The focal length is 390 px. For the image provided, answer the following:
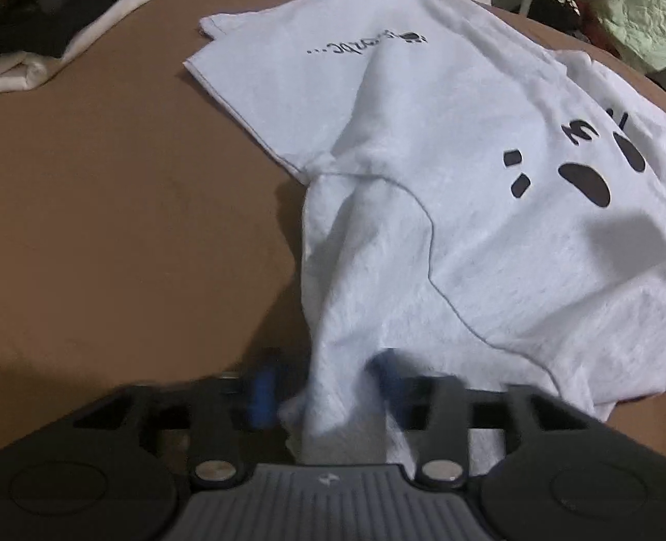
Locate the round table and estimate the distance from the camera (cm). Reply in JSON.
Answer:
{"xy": [62, 219], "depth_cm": 19.0}

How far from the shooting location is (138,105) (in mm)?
261

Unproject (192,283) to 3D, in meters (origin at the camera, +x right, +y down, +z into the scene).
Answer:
(-0.067, 0.006, 0.175)

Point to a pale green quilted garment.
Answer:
[641,1]

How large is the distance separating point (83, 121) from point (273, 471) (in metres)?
0.308

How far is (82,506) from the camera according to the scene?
0.045 meters

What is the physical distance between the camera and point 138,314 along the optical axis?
6.42 inches

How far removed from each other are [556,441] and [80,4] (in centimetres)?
51.0

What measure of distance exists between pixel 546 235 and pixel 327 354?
15.6cm

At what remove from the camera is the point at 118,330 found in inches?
6.18

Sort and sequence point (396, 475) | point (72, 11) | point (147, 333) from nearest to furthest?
point (396, 475) → point (147, 333) → point (72, 11)

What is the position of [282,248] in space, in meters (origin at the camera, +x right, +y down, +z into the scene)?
(-0.025, -0.011, 0.193)

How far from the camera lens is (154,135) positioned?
23.8 centimetres

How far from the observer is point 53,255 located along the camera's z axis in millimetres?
175

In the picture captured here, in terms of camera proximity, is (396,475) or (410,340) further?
(410,340)

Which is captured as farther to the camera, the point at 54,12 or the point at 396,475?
the point at 54,12

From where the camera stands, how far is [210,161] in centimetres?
22.6

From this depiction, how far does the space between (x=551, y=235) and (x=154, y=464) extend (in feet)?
0.756

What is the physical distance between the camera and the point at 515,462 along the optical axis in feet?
0.196
